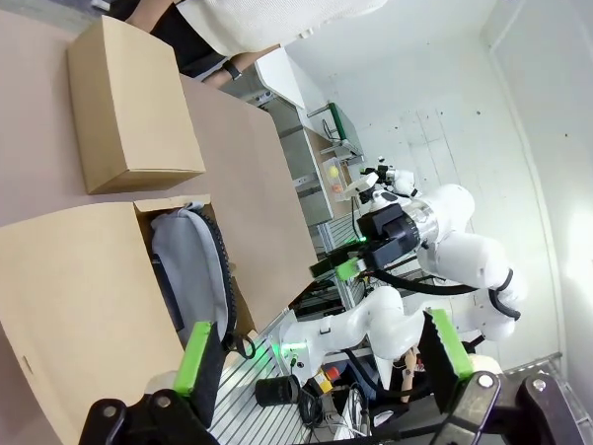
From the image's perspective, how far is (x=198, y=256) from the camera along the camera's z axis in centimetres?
47.5

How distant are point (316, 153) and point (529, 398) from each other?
6.648 ft

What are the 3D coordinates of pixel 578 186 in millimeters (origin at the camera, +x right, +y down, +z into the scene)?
(2199, -298, 2166)

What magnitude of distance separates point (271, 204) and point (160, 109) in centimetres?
55.9

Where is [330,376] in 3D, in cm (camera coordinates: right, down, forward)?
(11.3, 52.4, 113.8)

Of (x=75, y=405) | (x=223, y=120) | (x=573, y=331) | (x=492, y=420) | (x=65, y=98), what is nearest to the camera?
(x=492, y=420)

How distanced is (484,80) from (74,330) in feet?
12.162

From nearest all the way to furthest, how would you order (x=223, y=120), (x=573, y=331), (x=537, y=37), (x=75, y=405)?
(x=75, y=405)
(x=223, y=120)
(x=537, y=37)
(x=573, y=331)

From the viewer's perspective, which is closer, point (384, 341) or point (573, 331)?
point (384, 341)

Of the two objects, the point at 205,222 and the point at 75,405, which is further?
the point at 205,222

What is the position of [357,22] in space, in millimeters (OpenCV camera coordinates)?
(477, -1595, 2509)

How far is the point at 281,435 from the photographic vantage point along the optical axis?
0.904 metres

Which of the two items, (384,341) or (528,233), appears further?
(528,233)

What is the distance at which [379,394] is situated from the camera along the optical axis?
2.224m

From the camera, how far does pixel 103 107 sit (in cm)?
38.6

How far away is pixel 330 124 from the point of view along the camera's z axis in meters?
2.371

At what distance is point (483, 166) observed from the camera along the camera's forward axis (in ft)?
10.147

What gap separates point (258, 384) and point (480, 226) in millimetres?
2966

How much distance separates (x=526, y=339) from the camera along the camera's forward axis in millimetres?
3113

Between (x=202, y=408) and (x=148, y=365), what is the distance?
0.274 m

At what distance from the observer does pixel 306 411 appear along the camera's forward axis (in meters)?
1.058

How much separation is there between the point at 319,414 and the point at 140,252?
100.0 centimetres

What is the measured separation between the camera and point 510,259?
10.125 ft
